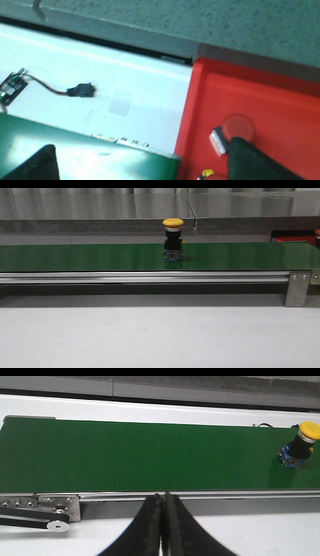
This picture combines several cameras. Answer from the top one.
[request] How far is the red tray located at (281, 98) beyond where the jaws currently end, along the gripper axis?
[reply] 27.7cm
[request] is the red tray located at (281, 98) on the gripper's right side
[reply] Yes
